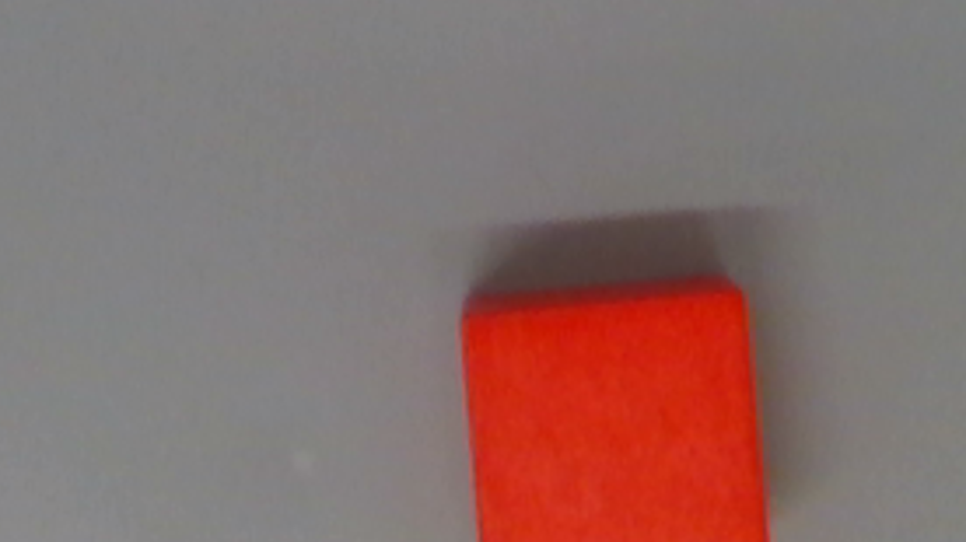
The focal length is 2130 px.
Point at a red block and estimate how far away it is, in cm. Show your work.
Position in the image: (610, 393)
Edges: (474, 449), (757, 424)
Span in the image = √((757 - 474)² + (449 - 424)²) = 284 px
True span ≈ 4.4 cm
Distance from the camera = focal length · true span / span in the image = 2130 · 4.4 / 284 = 33.0 cm
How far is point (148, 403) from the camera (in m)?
0.351
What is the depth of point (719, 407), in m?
0.332
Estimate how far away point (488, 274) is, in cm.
35.1
